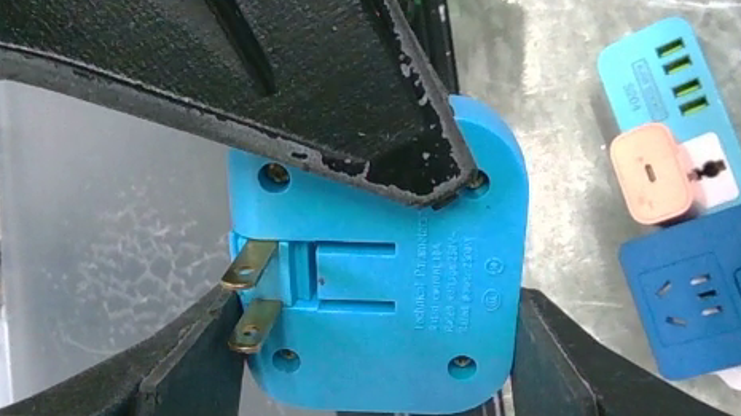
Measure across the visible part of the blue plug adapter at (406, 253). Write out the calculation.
True size ≈ 5.5 cm
Edge pixels: (231, 247), (521, 258)
Apparent size = √((521 − 231)² + (258 − 247)²) = 290 px
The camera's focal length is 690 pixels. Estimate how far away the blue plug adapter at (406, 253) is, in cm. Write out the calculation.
Depth = focal length × true size / apparent size = 690 × 5.5 / 290 = 13.1 cm
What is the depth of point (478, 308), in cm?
13.3
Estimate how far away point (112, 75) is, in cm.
10.6
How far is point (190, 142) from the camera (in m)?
0.54
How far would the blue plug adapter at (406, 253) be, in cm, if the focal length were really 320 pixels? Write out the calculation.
Depth = focal length × true size / apparent size = 320 × 5.5 / 290 = 6.1 cm
